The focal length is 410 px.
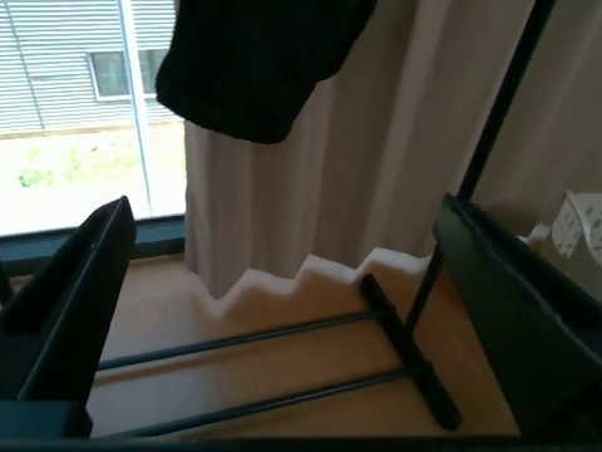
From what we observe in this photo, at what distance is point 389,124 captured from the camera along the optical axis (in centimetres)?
85.8

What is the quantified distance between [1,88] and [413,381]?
1.082 meters

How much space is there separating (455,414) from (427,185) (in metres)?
0.511

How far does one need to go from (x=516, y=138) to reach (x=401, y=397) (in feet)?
2.139

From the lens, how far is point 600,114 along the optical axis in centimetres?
106.9

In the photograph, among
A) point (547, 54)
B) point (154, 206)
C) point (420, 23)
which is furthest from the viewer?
point (154, 206)

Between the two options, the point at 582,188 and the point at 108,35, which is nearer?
the point at 108,35

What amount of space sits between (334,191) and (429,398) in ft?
1.602

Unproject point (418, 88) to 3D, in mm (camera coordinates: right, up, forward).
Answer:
(231, 276, 845)

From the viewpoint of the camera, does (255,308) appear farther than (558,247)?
Yes

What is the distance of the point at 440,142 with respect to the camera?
3.167 feet

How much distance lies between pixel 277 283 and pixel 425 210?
1.394 ft

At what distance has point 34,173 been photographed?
934mm

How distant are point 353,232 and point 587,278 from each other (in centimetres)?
46.8

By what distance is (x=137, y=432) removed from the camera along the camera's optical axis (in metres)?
0.744

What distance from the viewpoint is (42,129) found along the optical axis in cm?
88.1

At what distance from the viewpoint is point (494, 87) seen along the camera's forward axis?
2.923 feet

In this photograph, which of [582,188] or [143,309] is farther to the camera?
[582,188]

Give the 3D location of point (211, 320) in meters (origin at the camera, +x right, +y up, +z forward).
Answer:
(-0.219, -0.228, 0.974)

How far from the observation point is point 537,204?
121.4cm

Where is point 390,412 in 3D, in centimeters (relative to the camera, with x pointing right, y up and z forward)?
(17.7, -37.4, 84.2)

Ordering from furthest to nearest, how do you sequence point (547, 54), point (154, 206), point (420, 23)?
point (154, 206), point (547, 54), point (420, 23)

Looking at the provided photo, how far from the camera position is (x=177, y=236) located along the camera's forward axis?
1.094 m
